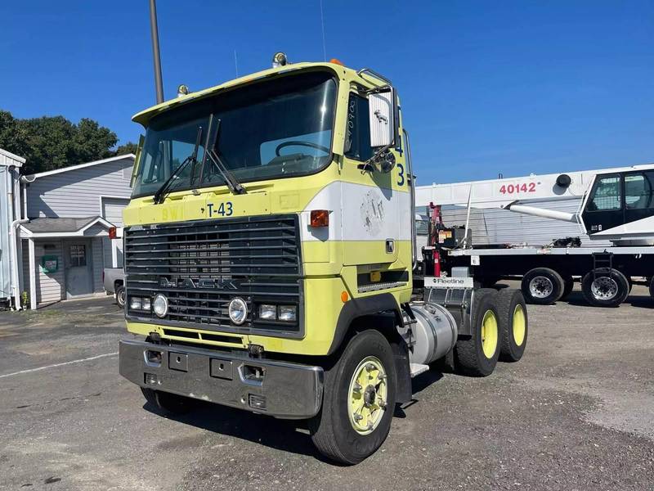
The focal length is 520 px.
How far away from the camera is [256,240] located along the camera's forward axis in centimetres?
391

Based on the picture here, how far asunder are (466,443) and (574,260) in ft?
34.7

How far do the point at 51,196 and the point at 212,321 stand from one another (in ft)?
51.9

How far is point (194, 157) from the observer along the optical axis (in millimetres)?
4504

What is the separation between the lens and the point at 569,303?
13953 mm

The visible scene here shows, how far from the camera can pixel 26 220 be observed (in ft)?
52.5

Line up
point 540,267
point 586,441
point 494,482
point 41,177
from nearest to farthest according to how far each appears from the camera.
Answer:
point 494,482
point 586,441
point 540,267
point 41,177

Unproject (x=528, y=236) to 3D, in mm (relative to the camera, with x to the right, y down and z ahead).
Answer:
(6667, -284, 17328)

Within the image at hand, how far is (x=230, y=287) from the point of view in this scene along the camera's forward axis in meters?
4.08

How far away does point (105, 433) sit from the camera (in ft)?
16.4

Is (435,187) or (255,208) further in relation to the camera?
(435,187)

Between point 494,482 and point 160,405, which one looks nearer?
point 494,482

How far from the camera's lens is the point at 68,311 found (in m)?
14.9

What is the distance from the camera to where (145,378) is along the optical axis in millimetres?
4613

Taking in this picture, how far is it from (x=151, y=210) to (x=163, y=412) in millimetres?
2233

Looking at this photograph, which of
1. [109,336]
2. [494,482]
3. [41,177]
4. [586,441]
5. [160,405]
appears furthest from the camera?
[41,177]

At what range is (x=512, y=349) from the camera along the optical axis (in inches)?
285

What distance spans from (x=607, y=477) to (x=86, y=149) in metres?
38.9

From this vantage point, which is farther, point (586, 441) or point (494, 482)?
point (586, 441)

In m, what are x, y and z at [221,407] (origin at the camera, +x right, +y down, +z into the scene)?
(-1.16, 1.77, 5.72)

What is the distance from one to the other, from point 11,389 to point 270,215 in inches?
196

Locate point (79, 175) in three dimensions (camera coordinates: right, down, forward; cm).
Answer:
(-859, -243, 1819)

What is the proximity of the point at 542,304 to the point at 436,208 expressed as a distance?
12.8ft
